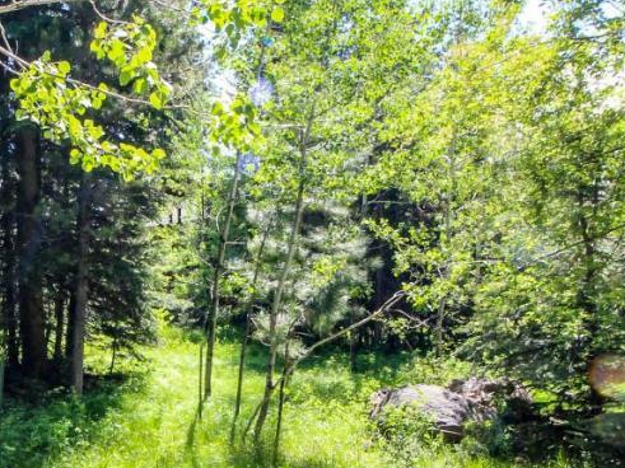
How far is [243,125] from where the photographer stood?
3320 mm

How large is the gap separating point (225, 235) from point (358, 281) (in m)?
3.45

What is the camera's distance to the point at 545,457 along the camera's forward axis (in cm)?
872

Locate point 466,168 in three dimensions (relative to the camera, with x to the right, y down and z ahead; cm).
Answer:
(276, -112, 1294)

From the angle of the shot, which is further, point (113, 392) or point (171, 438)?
point (113, 392)

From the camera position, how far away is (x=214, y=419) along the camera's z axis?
10.2m

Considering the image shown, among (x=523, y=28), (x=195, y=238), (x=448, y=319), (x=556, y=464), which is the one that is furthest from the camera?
(x=448, y=319)

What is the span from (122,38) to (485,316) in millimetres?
7035

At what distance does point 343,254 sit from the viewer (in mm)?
12483

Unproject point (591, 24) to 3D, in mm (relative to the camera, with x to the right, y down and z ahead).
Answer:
(3203, -2395, 8624)

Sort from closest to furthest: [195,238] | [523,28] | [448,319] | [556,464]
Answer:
[556,464]
[523,28]
[195,238]
[448,319]

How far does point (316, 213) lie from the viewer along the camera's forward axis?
630 inches

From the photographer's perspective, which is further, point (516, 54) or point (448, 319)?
point (448, 319)

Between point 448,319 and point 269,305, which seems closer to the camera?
point 269,305

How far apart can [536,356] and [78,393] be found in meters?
7.34

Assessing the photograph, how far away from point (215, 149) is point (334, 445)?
485cm

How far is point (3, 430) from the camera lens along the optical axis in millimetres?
8315

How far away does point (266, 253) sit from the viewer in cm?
1153

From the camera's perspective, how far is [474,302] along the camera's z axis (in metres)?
9.68

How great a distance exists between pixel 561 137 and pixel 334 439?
501cm

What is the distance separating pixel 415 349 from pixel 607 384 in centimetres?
918

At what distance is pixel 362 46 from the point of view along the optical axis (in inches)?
348

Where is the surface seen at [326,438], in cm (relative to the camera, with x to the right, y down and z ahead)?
(16, 307, 942)
